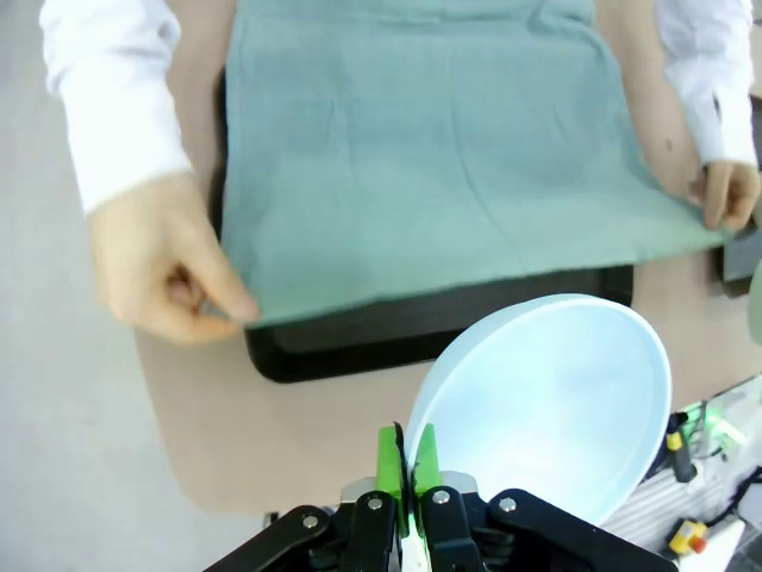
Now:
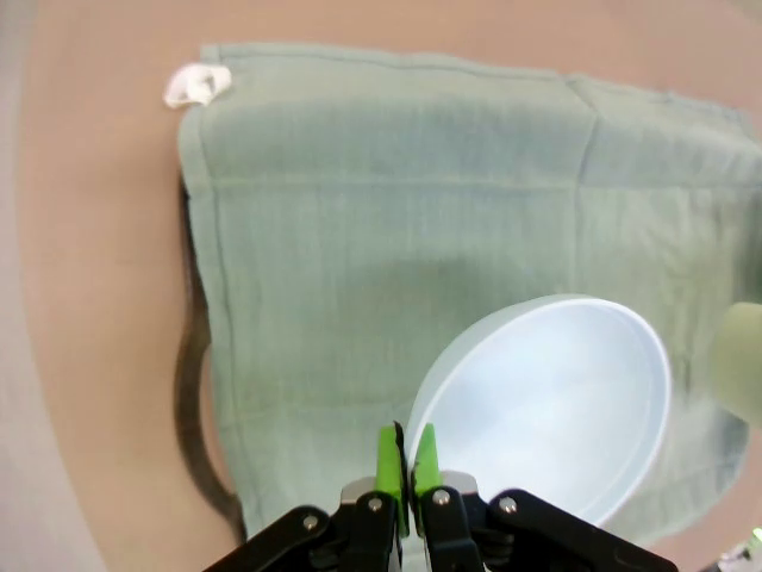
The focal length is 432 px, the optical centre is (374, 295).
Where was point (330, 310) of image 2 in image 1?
[270, 146]
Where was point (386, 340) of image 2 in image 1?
[303, 161]
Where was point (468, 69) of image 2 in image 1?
[347, 18]
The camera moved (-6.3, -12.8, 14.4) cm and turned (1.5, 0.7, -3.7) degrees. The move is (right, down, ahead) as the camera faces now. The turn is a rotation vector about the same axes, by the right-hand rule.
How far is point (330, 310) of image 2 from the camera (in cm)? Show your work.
In image 1: (270, 146)
Lens distortion: too large to triangulate
Estimated depth ≈ 19.9 cm
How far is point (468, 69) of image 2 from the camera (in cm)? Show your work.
In image 1: (347, 18)
Lens distortion: too large to triangulate
Estimated depth ≈ 20.6 cm
